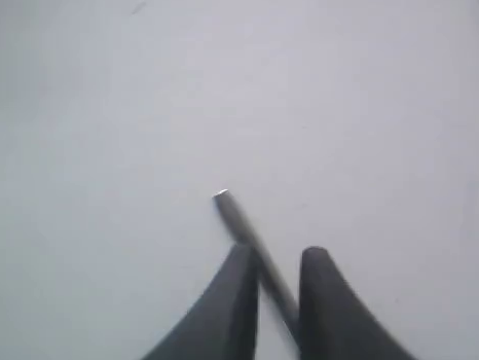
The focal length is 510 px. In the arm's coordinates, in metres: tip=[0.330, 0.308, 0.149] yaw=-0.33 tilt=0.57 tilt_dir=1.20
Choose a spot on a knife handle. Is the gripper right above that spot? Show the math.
Knife handle: at (236, 217)
Where the gripper would land: (274, 299)
Error right in the image ≈ -0.021 m
Error up in the image ≈ 0.043 m
Image right, in the arm's axes = (cos(yaw), sin(yaw)) = (cos(-0.33), sin(-0.33)) = (0.946, -0.324)
Image up, in the arm's axes = (-sin(yaw), cos(yaw)) = (0.324, 0.946)
Move = error right * image right + error up * image up = -0.021 * (0.946, -0.324) + 0.043 * (0.324, 0.946) = (-0.006, 0.047) m
Goal = tip + move = (0.330, 0.308) + (-0.006, 0.047) = (0.324, 0.355) m
Distance to move = sqrt((-0.006)^2 + 0.047^2) = 0.047 m
Lined up (within 0.02 m)? 0.047 >= 0.02, so no
